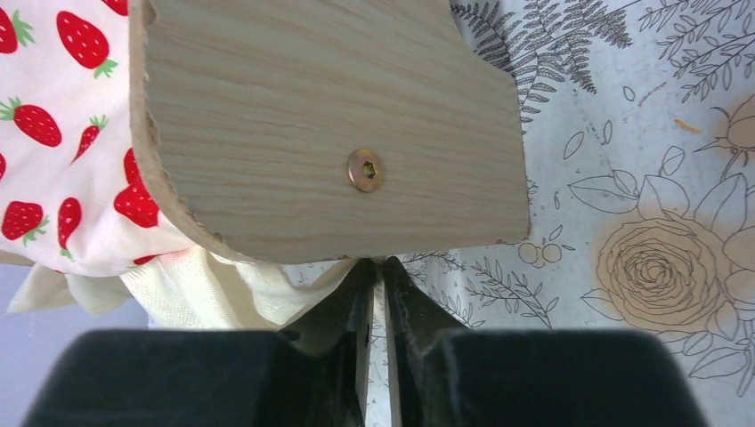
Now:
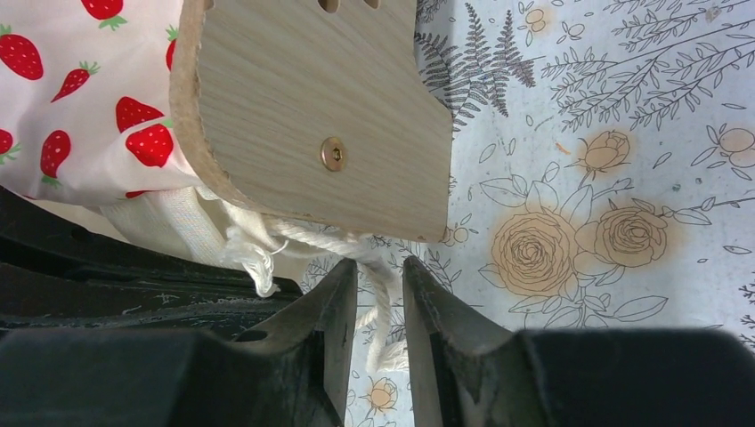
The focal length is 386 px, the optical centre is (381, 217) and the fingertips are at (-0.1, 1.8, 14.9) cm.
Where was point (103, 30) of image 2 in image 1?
[99, 79]
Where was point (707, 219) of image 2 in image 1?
out of view
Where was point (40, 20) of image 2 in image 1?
[42, 85]
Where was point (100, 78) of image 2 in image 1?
[108, 132]
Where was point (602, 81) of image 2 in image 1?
[744, 16]
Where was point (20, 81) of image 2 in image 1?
[44, 150]
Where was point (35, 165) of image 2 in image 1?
[58, 238]
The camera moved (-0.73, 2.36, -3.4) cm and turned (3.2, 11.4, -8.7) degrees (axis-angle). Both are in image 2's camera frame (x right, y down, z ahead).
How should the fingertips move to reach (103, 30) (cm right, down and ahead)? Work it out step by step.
Same point in image 1: (99, 79)
Lens distortion: small
Without the rotation = (99, 79) rotated by (-3.2, -11.4, 8.7) degrees = (-2, 26)
Shift in x = -2 - 103 = -105 px
Pixels from centre = -2 - 381 = -383 px
Depth = (focal length * move right - pixels from centre * move ahead) / shift = (386 * (-0.73) - (-383) * (-3.4)) / (-105) = (-281.78 - 1302.2) / (-105) = -1583.98 / (-105) = 15.1 cm
Right of the camera: about -11.0 cm
Down from the camera: about -7.4 cm
Offset = (right, down, depth) - fingertips = (-11.0, -7.4, 15.1) - (-0.1, 1.8, 14.9) = (-10.9, -9.2, 0.2) cm
Would the fingertips close on that exact spot? no
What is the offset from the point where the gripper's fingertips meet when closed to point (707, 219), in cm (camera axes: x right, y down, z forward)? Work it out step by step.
Same point in image 1: out of view, so can't triangulate
Depth: about 15.1 cm
Right of the camera = (x - centre x) * depth / focal length = (707 - 381) * 15.1 / 386 = 12.8 cm
Down from the camera = (y - centre y) * depth / focal length = (219 - 217) * 15.1 / 386 = 0.1 cm
Offset = (right, down, depth) - fingertips = (12.8, 0.1, 15.1) - (-0.1, 1.8, 14.9) = (12.9, -1.7, 0.2) cm
Would the fingertips close on that exact spot? no
